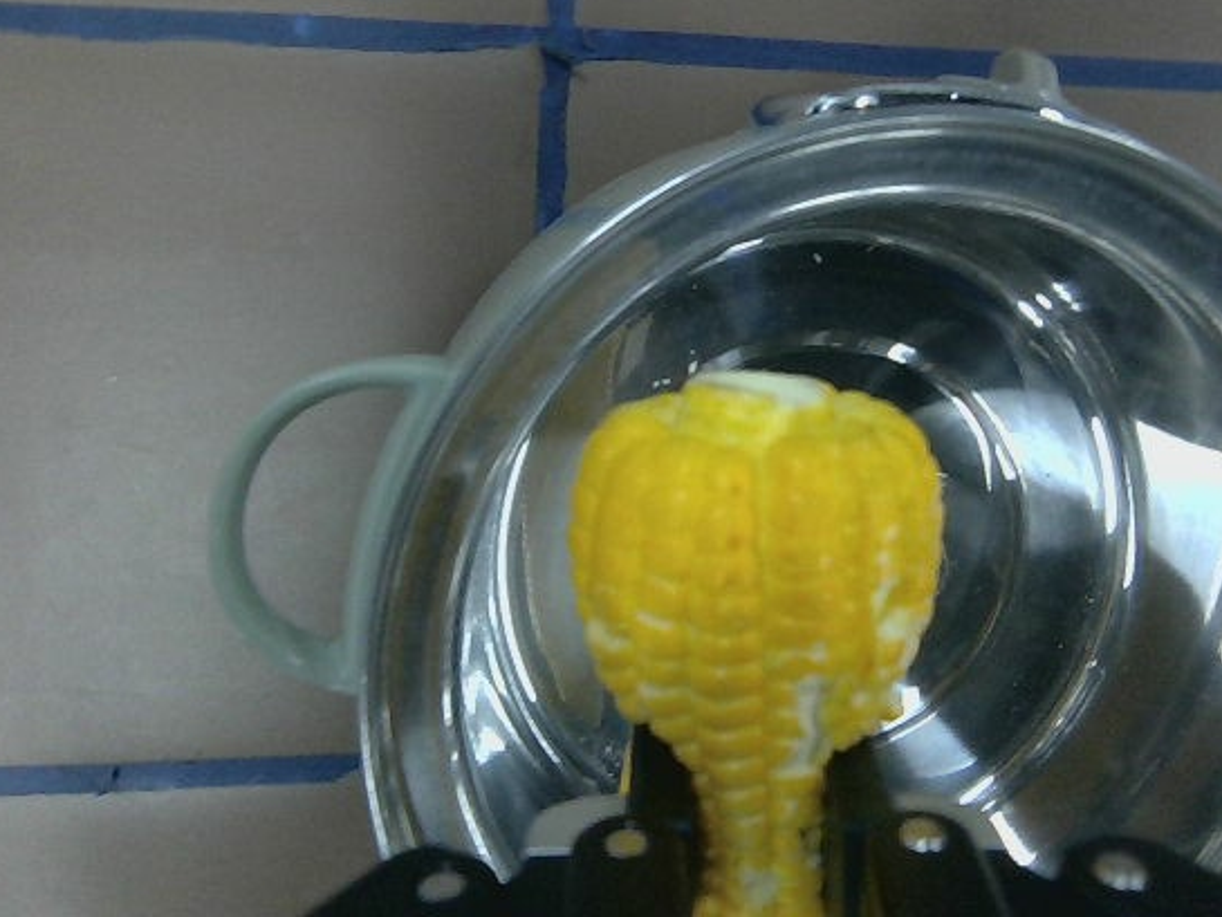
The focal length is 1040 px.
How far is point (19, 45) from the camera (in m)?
0.30
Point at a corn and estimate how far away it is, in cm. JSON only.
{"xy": [756, 525], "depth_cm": 12.6}
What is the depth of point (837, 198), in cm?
21.5
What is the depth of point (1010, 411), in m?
0.30
